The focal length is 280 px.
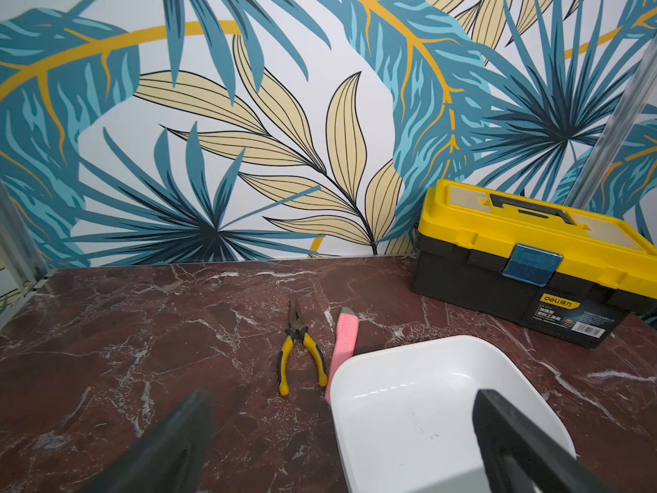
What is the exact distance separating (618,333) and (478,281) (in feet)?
1.009

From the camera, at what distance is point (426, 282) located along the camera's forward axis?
20.33 inches

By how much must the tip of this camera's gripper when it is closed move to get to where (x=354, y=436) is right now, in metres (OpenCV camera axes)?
(0.026, 0.159, 0.229)

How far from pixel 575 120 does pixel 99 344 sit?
3.261 ft

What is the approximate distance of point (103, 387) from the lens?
1.169ft

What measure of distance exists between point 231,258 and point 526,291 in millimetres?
567

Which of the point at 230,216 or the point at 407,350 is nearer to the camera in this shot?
the point at 407,350

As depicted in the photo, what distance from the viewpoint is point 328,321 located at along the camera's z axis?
18.45 inches

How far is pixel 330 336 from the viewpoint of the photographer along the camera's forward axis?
1.457 ft

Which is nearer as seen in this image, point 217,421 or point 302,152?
point 217,421

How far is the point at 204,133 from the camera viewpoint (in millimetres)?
478

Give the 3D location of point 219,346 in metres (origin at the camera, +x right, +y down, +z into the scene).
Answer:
(-0.159, 0.137, 0.415)

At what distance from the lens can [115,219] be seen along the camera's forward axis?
20.50 inches

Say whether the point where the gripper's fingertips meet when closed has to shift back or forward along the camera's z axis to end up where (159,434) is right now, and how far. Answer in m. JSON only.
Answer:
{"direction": "back", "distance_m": 0.021}

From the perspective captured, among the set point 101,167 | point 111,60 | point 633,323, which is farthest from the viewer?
point 633,323

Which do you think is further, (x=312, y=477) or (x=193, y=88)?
(x=193, y=88)

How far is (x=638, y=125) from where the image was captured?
58.1 cm

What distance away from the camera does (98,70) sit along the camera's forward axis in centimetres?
41.2

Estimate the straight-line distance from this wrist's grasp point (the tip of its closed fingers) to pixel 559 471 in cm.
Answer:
5.9

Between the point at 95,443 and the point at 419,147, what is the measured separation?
642 millimetres

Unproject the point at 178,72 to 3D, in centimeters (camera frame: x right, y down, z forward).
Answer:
(-22.6, -24.7, 43.0)

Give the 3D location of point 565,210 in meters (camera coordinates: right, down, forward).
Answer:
(0.437, -0.061, 0.486)

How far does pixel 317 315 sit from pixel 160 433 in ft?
1.344

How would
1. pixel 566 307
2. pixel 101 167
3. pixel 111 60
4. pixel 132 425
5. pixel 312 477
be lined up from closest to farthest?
pixel 312 477 → pixel 132 425 → pixel 111 60 → pixel 566 307 → pixel 101 167

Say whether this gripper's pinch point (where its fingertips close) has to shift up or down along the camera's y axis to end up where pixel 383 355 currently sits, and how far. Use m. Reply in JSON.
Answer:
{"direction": "down", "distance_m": 0.079}

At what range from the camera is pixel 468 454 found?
1.034ft
